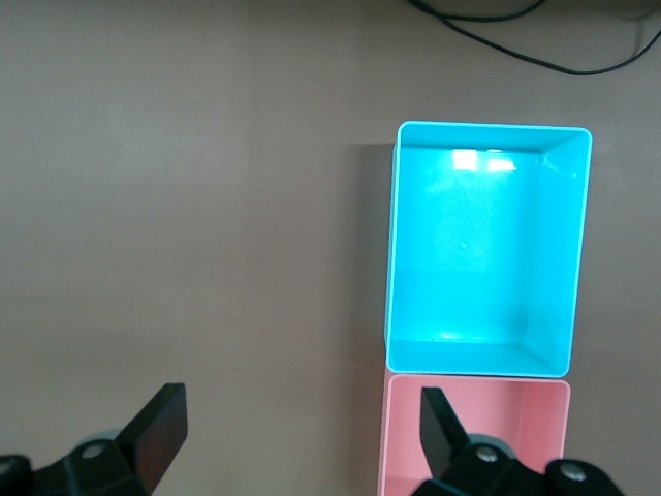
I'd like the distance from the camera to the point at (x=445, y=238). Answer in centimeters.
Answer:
about 60 centimeters
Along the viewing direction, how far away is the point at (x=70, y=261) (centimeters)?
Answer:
about 61 centimeters
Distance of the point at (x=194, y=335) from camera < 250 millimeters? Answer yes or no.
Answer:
no
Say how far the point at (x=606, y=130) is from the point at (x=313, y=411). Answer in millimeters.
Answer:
about 613 millimeters
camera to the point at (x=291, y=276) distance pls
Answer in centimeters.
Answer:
about 61 centimeters
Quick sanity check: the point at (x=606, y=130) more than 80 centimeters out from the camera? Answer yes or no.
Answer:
no
